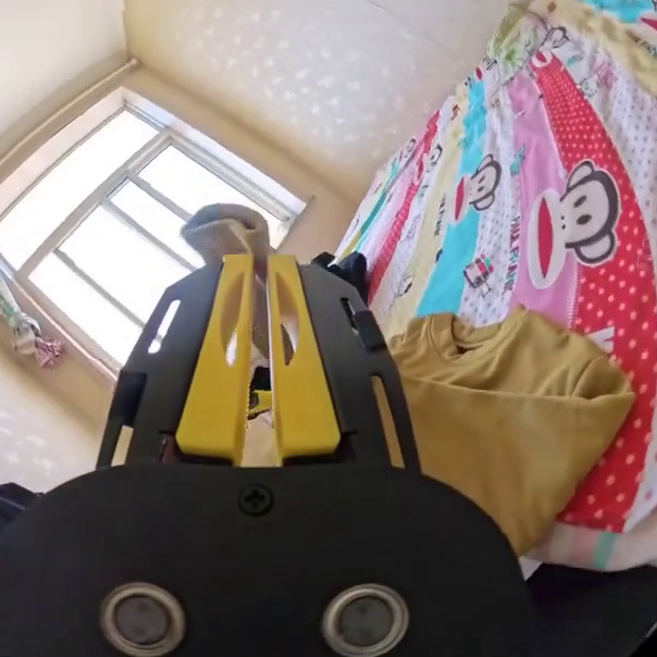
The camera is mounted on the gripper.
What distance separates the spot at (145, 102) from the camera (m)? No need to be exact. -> The spot at (145, 102) sits about 1.72 m away.
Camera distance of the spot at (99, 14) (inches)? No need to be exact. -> The depth is 38 in.
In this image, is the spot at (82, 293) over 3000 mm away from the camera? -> Nope.
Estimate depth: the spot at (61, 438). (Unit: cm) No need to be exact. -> The depth is 99 cm.
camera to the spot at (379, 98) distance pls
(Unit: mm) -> That's 1403 mm.
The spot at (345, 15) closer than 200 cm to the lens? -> Yep.
